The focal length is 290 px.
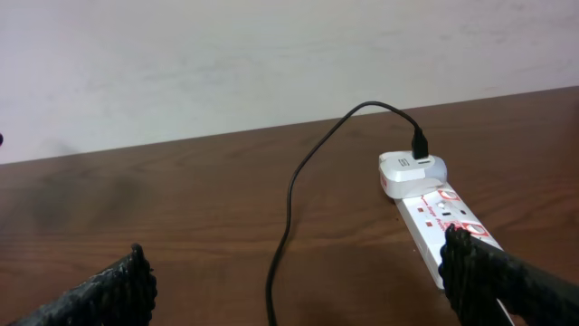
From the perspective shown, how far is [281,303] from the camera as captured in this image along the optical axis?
0.899 feet

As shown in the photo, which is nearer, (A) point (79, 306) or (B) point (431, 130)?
(A) point (79, 306)

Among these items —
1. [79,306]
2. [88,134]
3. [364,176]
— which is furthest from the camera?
[88,134]

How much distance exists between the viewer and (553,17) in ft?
1.662

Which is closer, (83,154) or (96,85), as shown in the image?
(96,85)

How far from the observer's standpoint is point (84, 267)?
13.98 inches

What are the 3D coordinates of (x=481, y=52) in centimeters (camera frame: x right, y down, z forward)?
(36.2, -20.1, 53.9)

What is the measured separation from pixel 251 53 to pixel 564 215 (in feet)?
1.660

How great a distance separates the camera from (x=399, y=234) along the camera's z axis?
32.2 centimetres

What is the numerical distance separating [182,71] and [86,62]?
0.617 ft

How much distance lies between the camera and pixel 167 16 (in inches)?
20.59

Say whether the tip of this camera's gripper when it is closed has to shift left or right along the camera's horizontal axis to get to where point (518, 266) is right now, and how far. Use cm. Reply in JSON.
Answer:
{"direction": "right", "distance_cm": 5.4}

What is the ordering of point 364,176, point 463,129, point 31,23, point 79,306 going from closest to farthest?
point 79,306, point 364,176, point 463,129, point 31,23

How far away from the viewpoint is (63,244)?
39.9 cm

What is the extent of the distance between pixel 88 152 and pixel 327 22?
23.54 inches

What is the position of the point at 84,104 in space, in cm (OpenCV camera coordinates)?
(-42.6, -12.0, 61.3)

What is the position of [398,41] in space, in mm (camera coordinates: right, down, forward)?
(204, -220, 533)

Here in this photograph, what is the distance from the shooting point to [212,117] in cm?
62.0

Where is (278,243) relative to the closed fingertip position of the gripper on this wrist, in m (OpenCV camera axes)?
(-0.010, 0.060, 0.246)

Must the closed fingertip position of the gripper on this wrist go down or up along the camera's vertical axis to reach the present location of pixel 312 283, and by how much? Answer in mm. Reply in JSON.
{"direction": "down", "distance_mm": 85}

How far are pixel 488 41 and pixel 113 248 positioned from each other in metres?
0.695

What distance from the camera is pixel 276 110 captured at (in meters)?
0.609

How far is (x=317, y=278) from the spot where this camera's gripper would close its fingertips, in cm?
21.5

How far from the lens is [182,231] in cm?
38.5

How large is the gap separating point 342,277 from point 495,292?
0.759 feet

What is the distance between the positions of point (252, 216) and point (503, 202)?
0.302m

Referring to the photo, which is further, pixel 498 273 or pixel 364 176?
pixel 364 176
